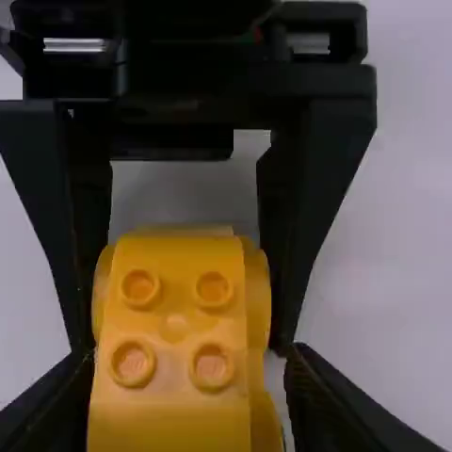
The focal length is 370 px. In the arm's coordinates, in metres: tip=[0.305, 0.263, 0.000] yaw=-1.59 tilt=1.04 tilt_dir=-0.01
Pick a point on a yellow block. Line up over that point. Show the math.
Yellow block: pixel (181, 297)
Spot straight below the gripper: (192, 365)
Error right in the image ~ -0.002 m
Error up in the image ~ 0.011 m
Image right, in the arm's axes = (cos(yaw), sin(yaw)) = (cos(-1.59), sin(-1.59)) = (-0.019, -1.000)
Image up, in the arm's axes = (-sin(yaw), cos(yaw)) = (1.000, -0.019)
Move = error right * image right + error up * image up = -0.002 * (-0.019, -1.000) + 0.011 * (1.000, -0.019) = (0.011, 0.002) m
Target = tip + move = (0.305, 0.263) + (0.011, 0.002) = (0.316, 0.265) m
Length of the move = sqrt(0.011**2 + 0.002**2) = 0.011 m
Lined up before moving (within 0.02 m)? 0.011 < 0.02, so yes
